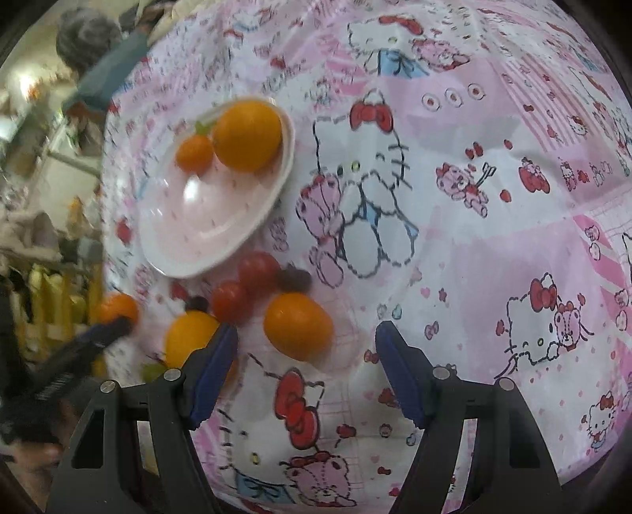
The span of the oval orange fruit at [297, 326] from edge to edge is 0.044m.
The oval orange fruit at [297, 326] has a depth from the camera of 0.131m.
